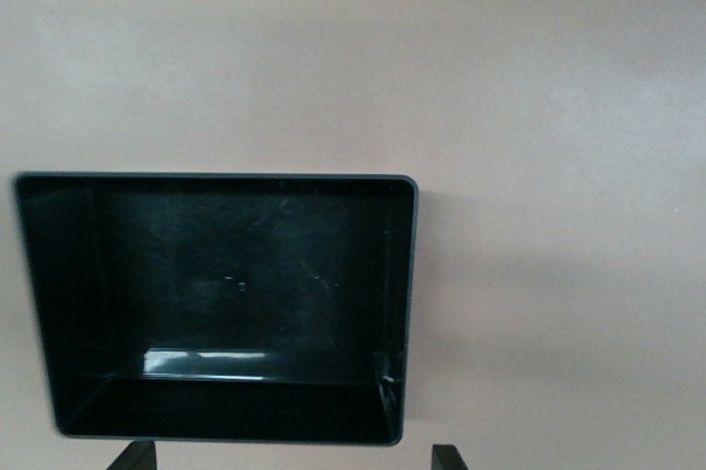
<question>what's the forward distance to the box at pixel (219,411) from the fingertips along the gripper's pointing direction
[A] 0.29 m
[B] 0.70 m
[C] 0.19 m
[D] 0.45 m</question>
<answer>[A]</answer>
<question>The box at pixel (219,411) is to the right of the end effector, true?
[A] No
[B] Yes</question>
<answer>[A]</answer>
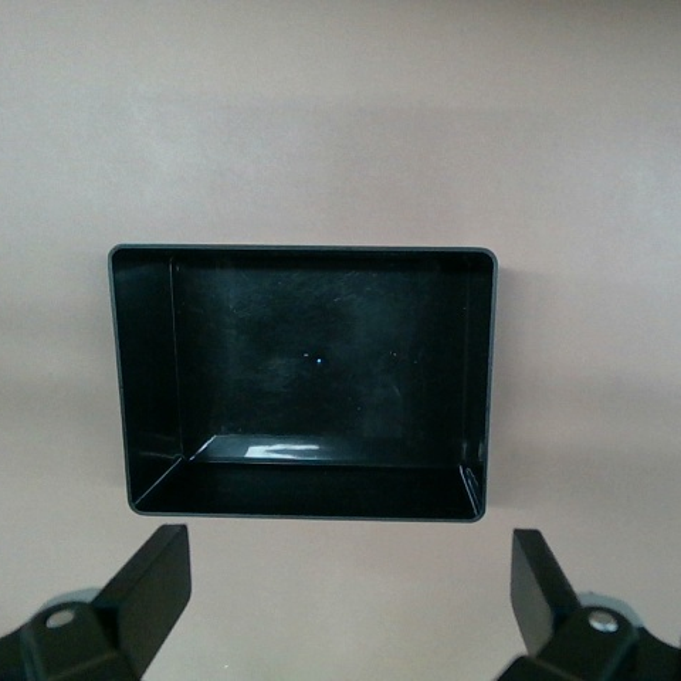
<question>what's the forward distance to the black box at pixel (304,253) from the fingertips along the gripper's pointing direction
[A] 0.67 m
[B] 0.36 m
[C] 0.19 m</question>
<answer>[B]</answer>
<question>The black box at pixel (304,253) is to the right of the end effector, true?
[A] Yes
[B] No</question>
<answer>[B]</answer>
